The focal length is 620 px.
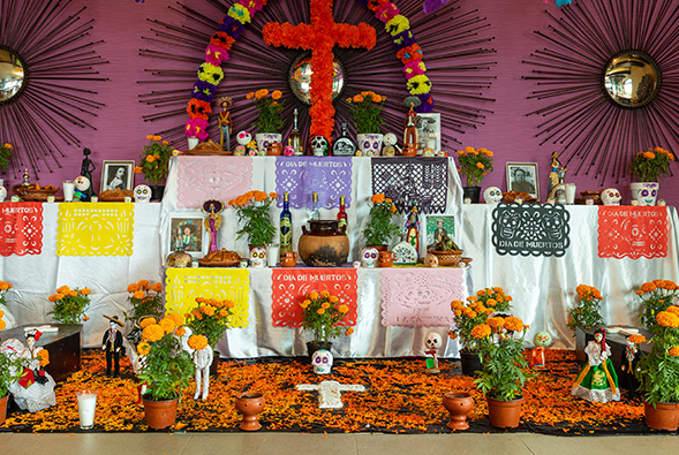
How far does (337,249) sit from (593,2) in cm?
323

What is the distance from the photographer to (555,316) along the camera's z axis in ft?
15.8

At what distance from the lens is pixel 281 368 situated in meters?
4.04

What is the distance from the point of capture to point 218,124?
5242 mm

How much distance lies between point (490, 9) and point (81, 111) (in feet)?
11.9

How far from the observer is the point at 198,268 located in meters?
4.21

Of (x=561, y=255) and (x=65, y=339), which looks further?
(x=561, y=255)

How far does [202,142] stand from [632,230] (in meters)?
3.44

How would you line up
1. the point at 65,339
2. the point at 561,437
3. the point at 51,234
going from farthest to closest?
1. the point at 51,234
2. the point at 65,339
3. the point at 561,437

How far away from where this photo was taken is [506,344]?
297cm

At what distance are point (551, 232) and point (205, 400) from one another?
291 cm

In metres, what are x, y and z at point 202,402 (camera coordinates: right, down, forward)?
(-0.72, 0.92, 3.26)

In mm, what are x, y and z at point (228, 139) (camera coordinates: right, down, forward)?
(-887, -702, 4916)

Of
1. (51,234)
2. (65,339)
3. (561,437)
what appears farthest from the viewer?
(51,234)

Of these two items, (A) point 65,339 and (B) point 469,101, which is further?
(B) point 469,101

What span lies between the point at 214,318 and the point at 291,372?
66 centimetres

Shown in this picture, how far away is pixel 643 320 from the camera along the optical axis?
464 cm

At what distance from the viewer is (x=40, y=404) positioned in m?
3.09

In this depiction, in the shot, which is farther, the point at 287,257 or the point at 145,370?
the point at 287,257

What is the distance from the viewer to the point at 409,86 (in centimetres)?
521

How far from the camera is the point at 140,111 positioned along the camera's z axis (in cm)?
523

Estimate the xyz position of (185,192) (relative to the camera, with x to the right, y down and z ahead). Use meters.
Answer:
(-1.18, -0.27, 4.70)

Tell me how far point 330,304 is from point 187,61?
8.50ft
